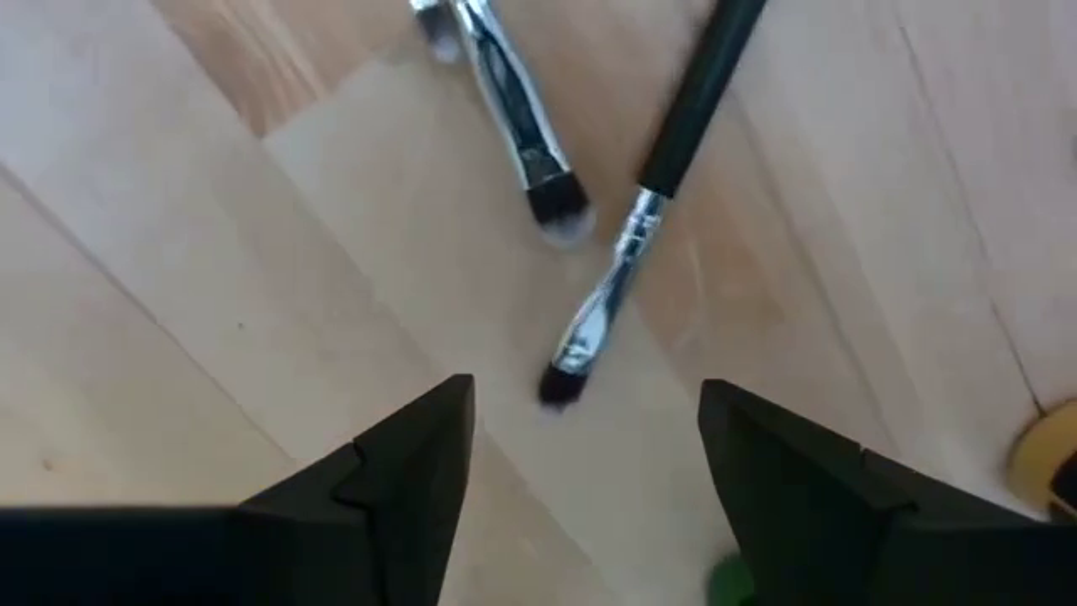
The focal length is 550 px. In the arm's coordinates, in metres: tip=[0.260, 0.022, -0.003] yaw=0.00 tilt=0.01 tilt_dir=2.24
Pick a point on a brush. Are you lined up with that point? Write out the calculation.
Brush: pixel (566, 381)
Spot straight below the gripper: (587, 371)
Error right in the image ≈ -0.005 m
Error up in the image ≈ -0.003 m
Image right, in the arm's axes = (cos(yaw), sin(yaw)) = (cos(0.00), sin(0.00)) = (1.000, 0.000)
Image up, in the arm's axes = (-sin(yaw), cos(yaw)) = (0.000, 1.000)
Move = error right · image right + error up · image up = -0.005 · (1.000, 0.000) + (-0.003) · (0.000, 1.000) = (-0.005, -0.003) m
Goal = tip + move = (0.260, 0.022) + (-0.005, -0.003) = (0.255, 0.019) m
Distance to move = √((-0.005)² + (-0.003)²) = 0.006 m
Lined up (within 0.02 m)? 0.006 < 0.02, so yes
